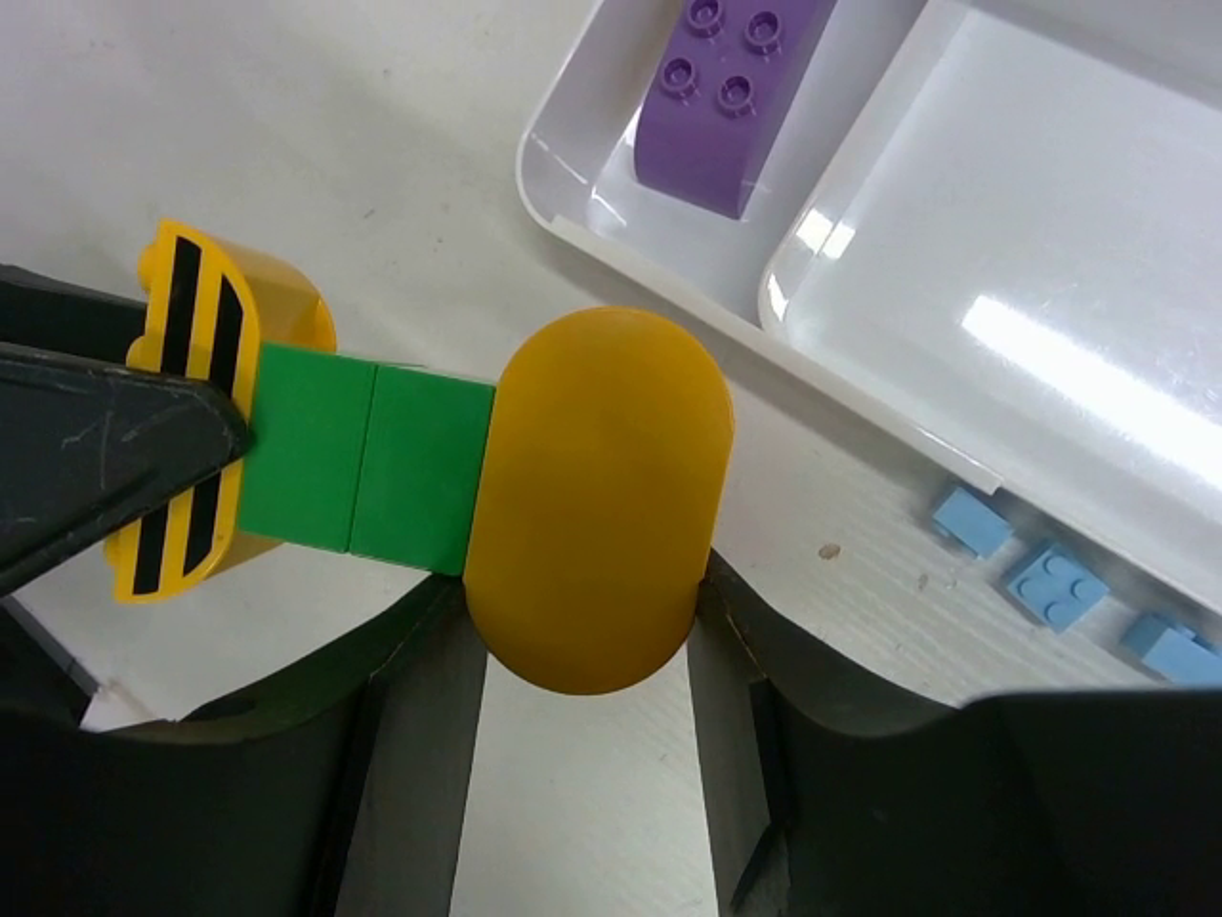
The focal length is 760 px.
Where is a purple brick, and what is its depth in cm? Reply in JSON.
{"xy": [736, 58], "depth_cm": 18.5}
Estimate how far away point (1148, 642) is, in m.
0.17
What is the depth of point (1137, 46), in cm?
17.0
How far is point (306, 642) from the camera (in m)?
0.26
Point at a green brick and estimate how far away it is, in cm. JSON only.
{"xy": [426, 438], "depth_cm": 11.9}
